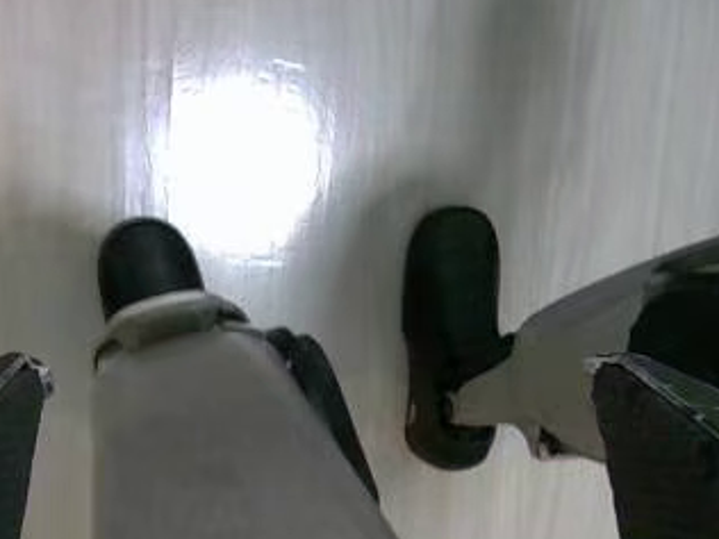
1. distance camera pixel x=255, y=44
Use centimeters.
Approx. 58.3 centimeters
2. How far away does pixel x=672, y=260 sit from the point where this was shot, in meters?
Approx. 0.373 meters
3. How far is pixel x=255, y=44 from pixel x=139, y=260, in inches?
Approx. 6.2 inches
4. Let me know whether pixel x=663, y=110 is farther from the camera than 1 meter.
No
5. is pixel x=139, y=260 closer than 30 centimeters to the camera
No
